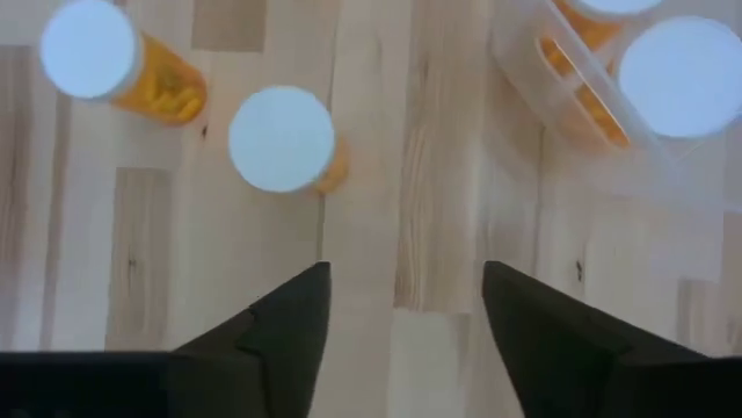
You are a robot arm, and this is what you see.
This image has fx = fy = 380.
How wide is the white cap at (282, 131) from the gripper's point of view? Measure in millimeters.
44 mm
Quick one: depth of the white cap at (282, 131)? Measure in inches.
6.2 in
